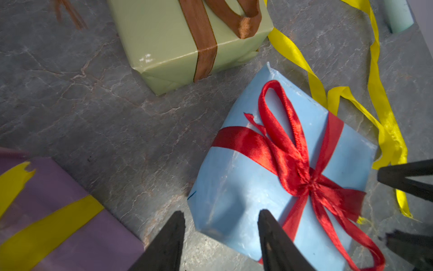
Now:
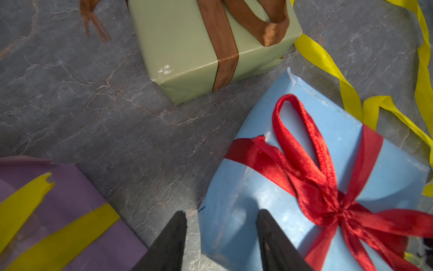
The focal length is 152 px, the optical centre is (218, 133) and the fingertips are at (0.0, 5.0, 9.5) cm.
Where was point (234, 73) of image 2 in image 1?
[214, 64]
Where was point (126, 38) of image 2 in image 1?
[101, 27]
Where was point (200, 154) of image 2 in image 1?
[184, 142]
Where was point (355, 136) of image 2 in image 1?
[322, 122]
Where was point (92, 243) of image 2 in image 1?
[78, 231]
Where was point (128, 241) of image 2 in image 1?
[114, 229]
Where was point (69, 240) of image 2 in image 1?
[54, 227]
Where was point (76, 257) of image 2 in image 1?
[62, 243]
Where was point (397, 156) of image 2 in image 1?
[353, 137]
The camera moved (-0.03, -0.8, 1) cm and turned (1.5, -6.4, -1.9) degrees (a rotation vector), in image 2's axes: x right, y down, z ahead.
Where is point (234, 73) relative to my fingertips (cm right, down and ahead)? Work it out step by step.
Match in image 1: (214, 64)
Lens distortion: small
Without the rotation = (214, 64) rotated by (-1.5, 6.4, 1.9) degrees = (233, 69)
Parallax in y = 69 - 73 = -4 px, too small to triangulate
Estimated depth ≈ 14.6 cm
Right of the camera ≈ 1.6 cm
Down from the camera ≈ -5.3 cm
From the fingertips = (right, down, depth) - fingertips = (1.6, -5.3, 14.6) - (0.0, 5.0, 9.5) = (1.6, -10.3, 5.1) cm
Between the fingers? no
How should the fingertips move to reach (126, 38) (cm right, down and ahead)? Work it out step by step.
Match in image 1: (101, 27)
Lens distortion: small
Without the rotation = (101, 27) rotated by (-1.5, 6.4, 1.9) degrees = (131, 37)
Parallax in x = 131 - 126 = 5 px, too small to triangulate
Estimated depth ≈ 17.6 cm
Right of the camera ≈ -10.7 cm
Down from the camera ≈ -10.3 cm
From the fingertips = (right, down, depth) - fingertips = (-10.7, -10.3, 17.6) - (0.0, 5.0, 9.5) = (-10.7, -15.3, 8.1) cm
Between the fingers? no
